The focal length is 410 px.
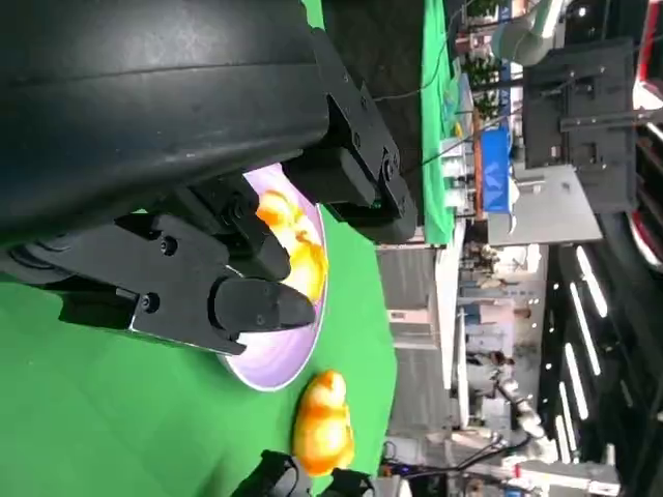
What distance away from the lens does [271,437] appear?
36.2 centimetres

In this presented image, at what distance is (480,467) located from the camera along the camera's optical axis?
7.606 ft

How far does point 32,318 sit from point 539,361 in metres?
5.544

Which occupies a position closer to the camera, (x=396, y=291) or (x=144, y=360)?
(x=144, y=360)

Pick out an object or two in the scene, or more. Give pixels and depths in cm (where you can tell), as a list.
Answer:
- plate (274, 362): 35.1 cm
- plated bread (295, 243)
- loose bread (322, 424): 39.2 cm

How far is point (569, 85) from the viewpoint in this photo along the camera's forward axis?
2032mm

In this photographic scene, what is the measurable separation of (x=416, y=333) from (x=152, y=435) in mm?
1311

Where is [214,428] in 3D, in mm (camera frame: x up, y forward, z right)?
(-127, 287, -86)

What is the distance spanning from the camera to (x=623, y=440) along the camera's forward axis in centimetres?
406.0

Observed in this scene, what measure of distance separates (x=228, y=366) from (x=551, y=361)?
17.892 feet

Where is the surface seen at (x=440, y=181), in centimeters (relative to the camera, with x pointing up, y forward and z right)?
(17.8, 106.1, 26.9)

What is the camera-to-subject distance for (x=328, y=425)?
0.395m

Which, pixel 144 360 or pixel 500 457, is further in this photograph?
pixel 500 457

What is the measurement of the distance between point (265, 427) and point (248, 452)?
0.030 m

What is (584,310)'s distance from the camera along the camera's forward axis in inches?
181.29

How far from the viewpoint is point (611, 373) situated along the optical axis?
429.5 centimetres

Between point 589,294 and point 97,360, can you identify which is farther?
point 589,294

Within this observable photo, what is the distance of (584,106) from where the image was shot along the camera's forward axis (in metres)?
2.019
